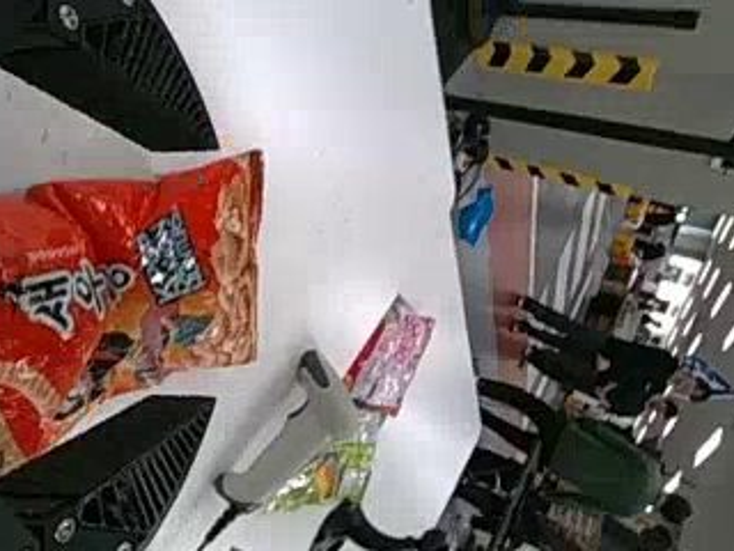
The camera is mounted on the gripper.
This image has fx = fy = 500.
The patchy silvery square @ 173,253 appears at a camera distance of 1 ft.
The distance from the camera to the point at 583,37 is 7 ft.
Looking through the camera, the point at 492,70 is about 8 ft away.
The real-world distance between the point at 443,494 and the point at 225,359 is approximately 4 ft.
The additional distance from the camera to the point at 517,251, beyond the point at 443,494, is 9 ft.
In terms of distance to the camera, between the point at 501,363 and the point at 225,359 the larger belongs to the point at 501,363.
The 3D distance between the patchy silvery square @ 173,253 and the point at 583,37 comes to 8 ft.
